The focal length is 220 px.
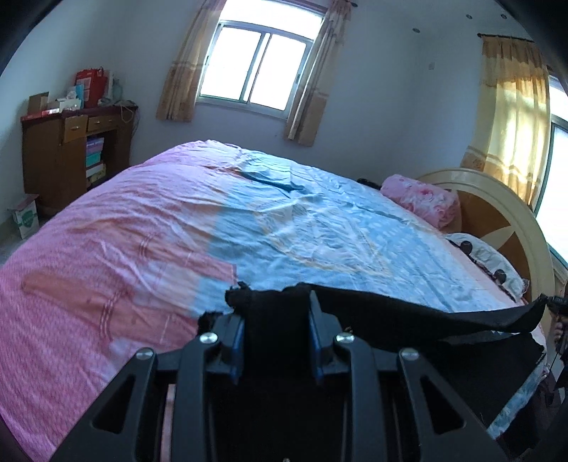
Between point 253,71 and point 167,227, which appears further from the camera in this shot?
point 253,71

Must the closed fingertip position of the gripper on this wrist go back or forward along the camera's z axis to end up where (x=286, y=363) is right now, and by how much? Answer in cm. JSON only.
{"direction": "back", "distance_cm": 4.5}

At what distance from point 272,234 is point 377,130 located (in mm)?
2431

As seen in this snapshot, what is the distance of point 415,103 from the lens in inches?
68.57

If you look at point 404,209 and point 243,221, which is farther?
point 404,209

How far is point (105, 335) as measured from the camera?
14.3 cm

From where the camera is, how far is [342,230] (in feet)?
1.843

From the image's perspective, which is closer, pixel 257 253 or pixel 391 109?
pixel 257 253

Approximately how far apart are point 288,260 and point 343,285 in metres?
0.104

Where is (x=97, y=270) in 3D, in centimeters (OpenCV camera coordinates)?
(-20.9, 3.2, 18.7)

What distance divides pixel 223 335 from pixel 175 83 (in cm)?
233.5

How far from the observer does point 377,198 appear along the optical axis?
1.184 meters

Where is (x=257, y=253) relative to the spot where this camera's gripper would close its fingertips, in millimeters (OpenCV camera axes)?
(-32, -17, 228)

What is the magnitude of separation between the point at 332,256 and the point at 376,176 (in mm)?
2417

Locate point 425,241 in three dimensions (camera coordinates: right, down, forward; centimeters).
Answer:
(62.9, -0.5, 76.8)

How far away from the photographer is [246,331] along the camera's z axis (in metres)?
0.087

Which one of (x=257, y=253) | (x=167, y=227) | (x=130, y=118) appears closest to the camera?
(x=167, y=227)

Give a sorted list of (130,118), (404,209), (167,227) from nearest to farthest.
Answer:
(167,227)
(404,209)
(130,118)

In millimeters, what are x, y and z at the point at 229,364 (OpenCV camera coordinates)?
(-17, 43, 67)

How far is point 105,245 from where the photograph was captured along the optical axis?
0.218m

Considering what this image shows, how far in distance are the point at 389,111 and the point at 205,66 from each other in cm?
213.0

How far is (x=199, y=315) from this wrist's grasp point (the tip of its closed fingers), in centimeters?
13.0

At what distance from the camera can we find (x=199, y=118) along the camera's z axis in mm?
1855

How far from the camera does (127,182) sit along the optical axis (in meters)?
0.382

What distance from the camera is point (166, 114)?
165.9 cm

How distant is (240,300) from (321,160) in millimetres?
2398

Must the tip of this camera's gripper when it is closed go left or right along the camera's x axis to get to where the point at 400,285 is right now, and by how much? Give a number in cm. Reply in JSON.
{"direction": "right", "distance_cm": 27.2}
